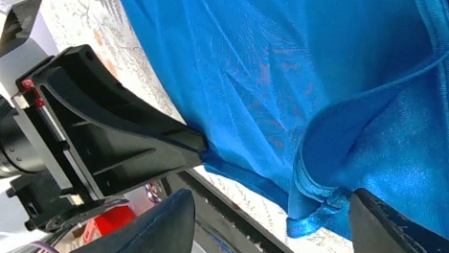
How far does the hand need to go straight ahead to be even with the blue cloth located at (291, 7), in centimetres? 7.4
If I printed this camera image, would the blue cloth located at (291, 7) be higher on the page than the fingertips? yes
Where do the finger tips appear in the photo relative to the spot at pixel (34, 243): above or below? above
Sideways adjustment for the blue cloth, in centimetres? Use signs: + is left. -0.8
